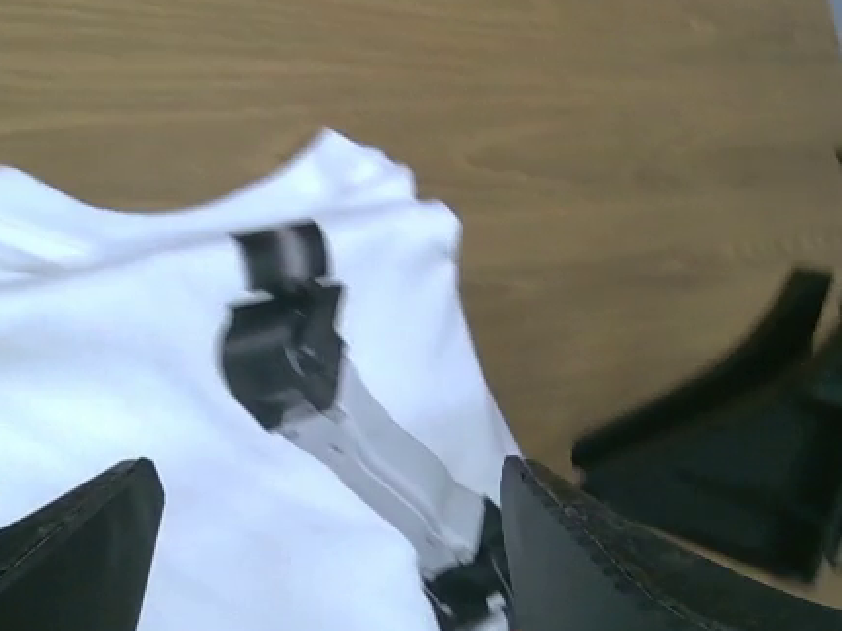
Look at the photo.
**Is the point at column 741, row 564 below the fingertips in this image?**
yes

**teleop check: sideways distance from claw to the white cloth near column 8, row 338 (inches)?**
4.3 left

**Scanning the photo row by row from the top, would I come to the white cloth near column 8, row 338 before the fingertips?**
yes

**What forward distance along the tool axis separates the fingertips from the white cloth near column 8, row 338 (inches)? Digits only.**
3.5

